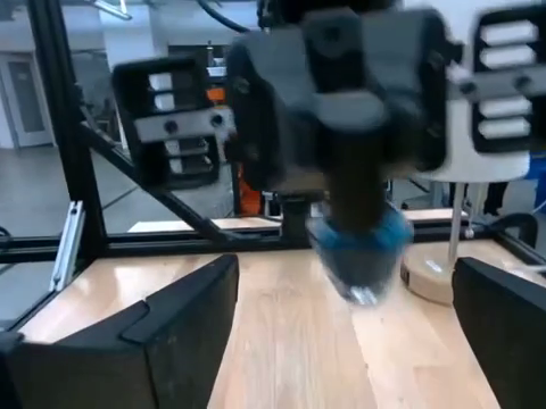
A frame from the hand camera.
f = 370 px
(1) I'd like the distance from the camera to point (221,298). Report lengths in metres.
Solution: The camera depth at point (221,298) is 0.091 meters.
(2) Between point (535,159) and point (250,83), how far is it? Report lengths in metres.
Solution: Going straight from point (250,83) to point (535,159) covers 3.781 meters.
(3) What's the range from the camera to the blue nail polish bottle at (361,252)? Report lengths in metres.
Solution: The distance between the lens and the blue nail polish bottle at (361,252) is 0.090 meters.
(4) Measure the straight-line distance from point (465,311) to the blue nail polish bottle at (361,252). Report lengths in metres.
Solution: The straight-line distance between point (465,311) and the blue nail polish bottle at (361,252) is 0.033 meters.
